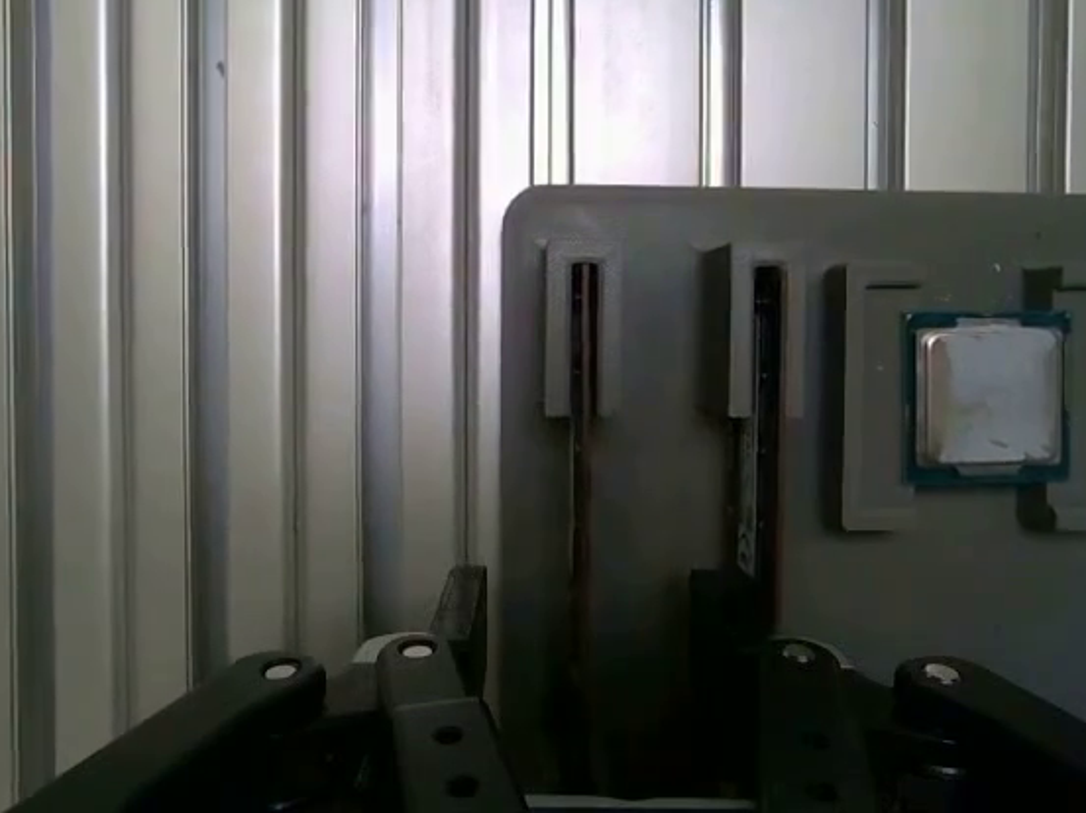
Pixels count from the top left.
From where the picture was taken, the desk at (x=203, y=264) is about 17.7 centimetres away.
The square chip at (x=986, y=393) measures 3.4 centimetres across.
Seen from the camera, the grey holder at (x=652, y=224) lies at a depth of 17.1 centimetres.
Straight-line distance, the square chip at (x=986, y=393) to the grey holder at (x=652, y=224): 7.9 centimetres.
Measured point to point, the desk at (x=203, y=264) and the ram at (x=578, y=403) are 9.3 centimetres apart.
